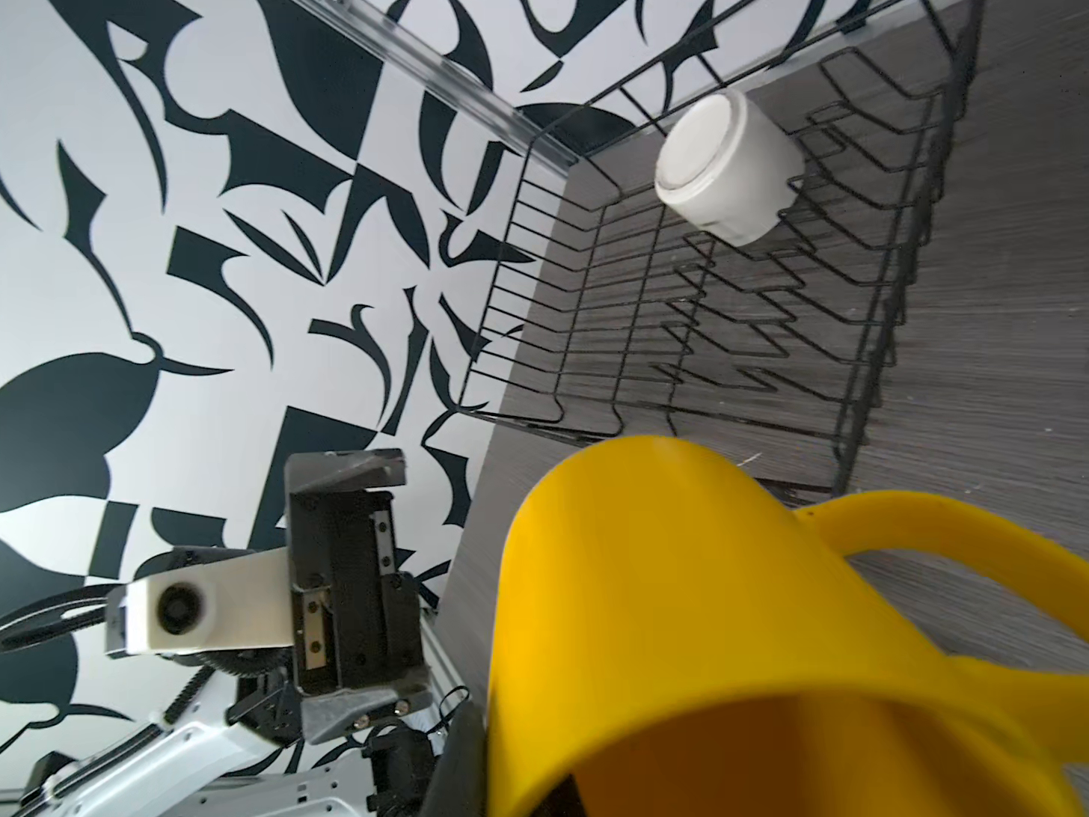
[request] is the mug at pixel [730, 160] thinner than 200 millimetres across
Return a boolean.
[reply] True
[request] Judging from the image, how far is the mug at pixel [730, 160] from the dish rack at pixel [645, 328]? Roughly is fine.
[reply] The 3D distance between the mug at pixel [730, 160] and the dish rack at pixel [645, 328] comes to 195 millimetres.
[request] depth of the mug at pixel [730, 160]
Roughly is fine.
[reply] The distance between the camera and the mug at pixel [730, 160] comes out to 355 millimetres.
